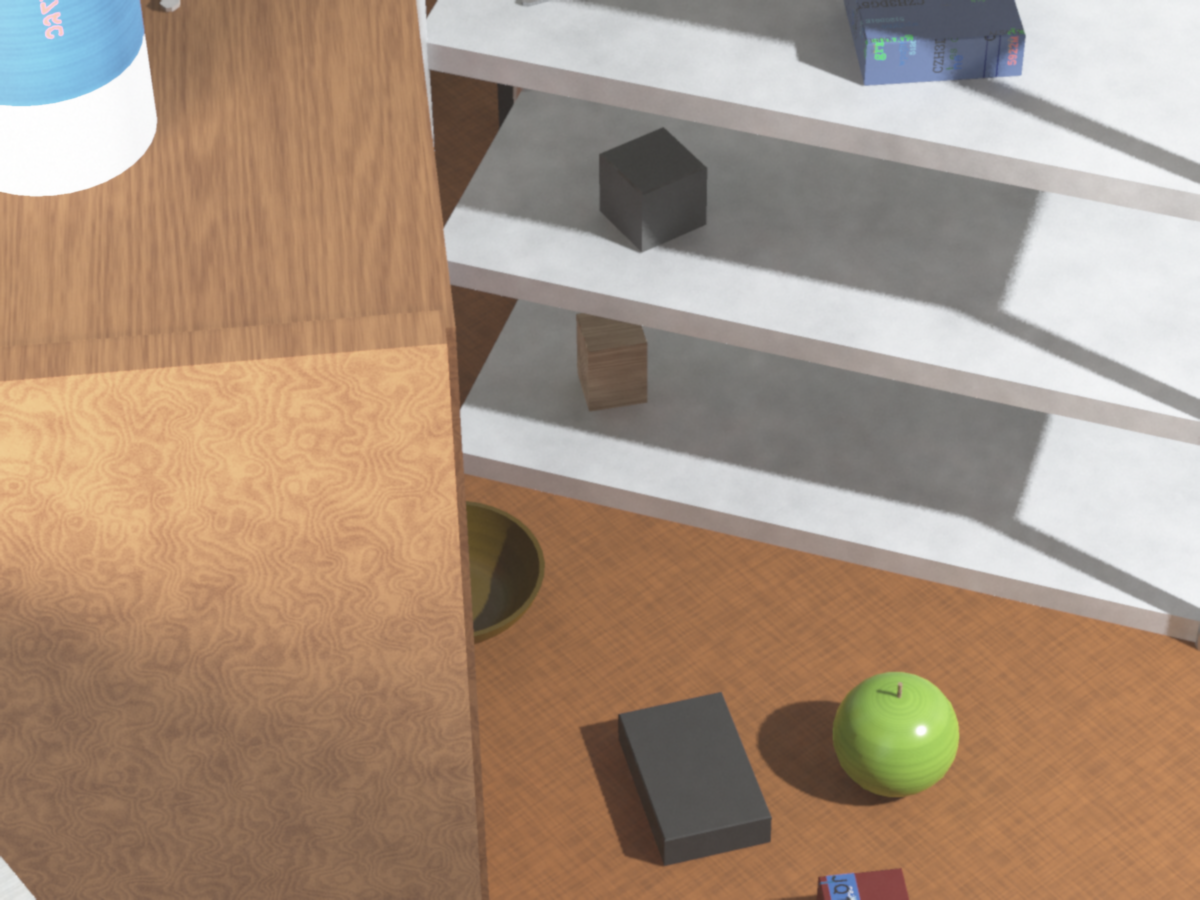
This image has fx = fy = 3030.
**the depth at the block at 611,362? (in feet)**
5.9

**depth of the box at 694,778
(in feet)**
5.3

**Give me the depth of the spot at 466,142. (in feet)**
6.7

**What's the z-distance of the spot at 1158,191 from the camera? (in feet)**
4.9

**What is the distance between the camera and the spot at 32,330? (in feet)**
3.4

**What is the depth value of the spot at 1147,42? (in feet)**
5.2

